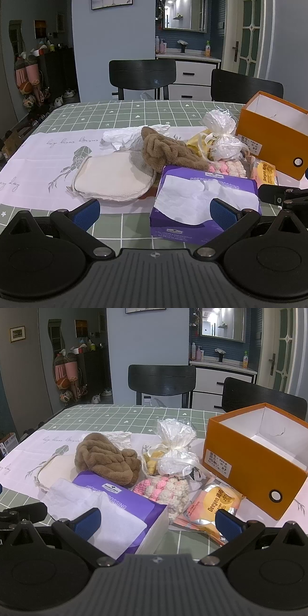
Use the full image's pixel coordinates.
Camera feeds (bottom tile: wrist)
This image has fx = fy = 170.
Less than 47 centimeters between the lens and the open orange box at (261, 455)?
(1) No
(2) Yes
2
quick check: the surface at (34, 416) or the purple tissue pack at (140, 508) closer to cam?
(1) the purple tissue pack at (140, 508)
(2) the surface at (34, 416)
1
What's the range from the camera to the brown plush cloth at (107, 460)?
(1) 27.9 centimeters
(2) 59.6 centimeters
1
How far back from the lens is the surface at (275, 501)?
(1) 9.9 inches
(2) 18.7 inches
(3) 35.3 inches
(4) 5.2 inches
1
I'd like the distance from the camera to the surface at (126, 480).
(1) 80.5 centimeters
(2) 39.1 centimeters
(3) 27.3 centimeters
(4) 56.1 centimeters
3
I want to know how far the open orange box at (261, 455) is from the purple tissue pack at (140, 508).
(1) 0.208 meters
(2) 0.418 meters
1
